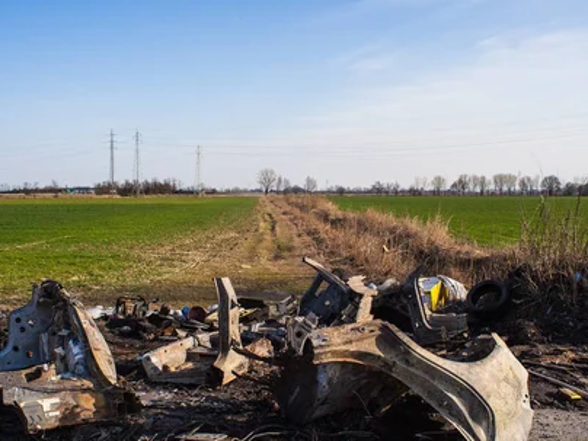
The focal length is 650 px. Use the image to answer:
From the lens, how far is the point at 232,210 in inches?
2982

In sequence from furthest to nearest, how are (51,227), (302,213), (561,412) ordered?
(302,213), (51,227), (561,412)

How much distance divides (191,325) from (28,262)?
12.7 meters

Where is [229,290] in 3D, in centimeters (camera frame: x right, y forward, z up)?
(-70, 695, -76)

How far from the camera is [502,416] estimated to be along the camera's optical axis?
4.98 meters

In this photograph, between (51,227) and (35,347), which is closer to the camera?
(35,347)

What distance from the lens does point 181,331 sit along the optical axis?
9579 millimetres

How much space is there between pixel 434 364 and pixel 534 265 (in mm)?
7043

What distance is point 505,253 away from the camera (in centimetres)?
1386

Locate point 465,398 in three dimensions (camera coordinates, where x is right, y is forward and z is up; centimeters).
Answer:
(129, 490, -134)

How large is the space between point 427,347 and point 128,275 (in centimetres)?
1162

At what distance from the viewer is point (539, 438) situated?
18.8 ft

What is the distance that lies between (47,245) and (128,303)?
19094mm

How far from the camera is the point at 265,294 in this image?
48.0ft

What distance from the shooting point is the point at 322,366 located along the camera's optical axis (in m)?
5.30

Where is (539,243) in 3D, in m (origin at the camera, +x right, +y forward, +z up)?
(4.38, 11.66, -0.42)

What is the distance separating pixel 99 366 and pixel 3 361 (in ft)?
6.33

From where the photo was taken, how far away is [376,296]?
8.09m

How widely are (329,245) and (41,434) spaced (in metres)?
19.4

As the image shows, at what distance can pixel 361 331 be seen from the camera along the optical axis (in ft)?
16.4

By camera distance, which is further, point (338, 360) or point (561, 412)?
point (561, 412)

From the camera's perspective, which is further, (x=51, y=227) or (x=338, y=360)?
(x=51, y=227)

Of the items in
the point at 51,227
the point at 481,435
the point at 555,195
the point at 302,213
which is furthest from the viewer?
the point at 302,213
